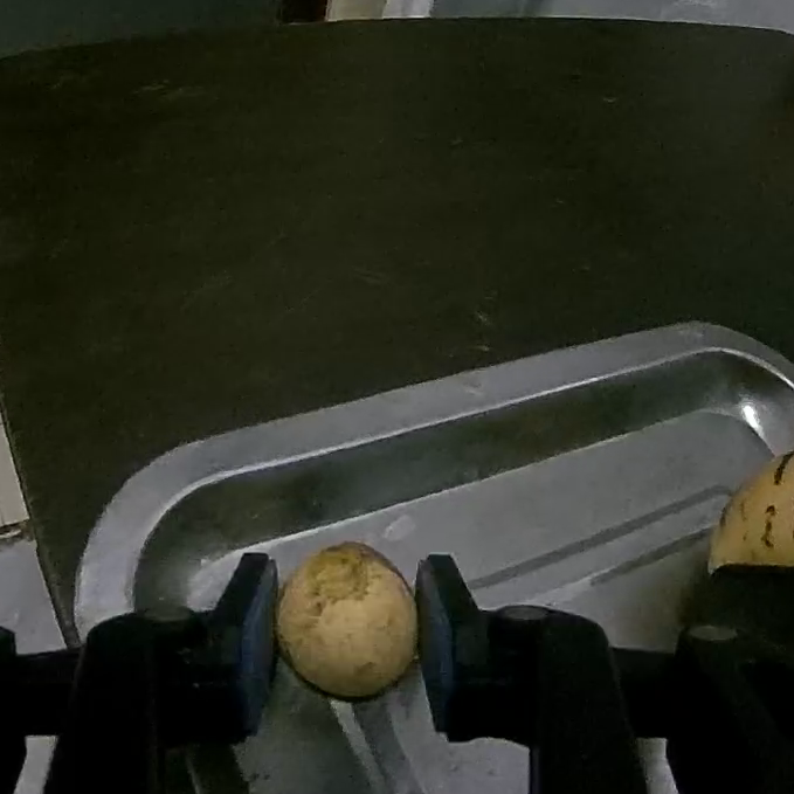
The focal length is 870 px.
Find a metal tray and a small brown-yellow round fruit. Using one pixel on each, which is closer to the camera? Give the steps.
Metal tray: pixel (573, 478), depth ≈ 21.0 cm
Small brown-yellow round fruit: pixel (346, 606), depth ≈ 14.5 cm
Depths: 14.5 < 21.0
Closer: small brown-yellow round fruit
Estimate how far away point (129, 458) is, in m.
0.191
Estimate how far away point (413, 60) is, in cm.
32.6
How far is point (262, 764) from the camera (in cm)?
15.3
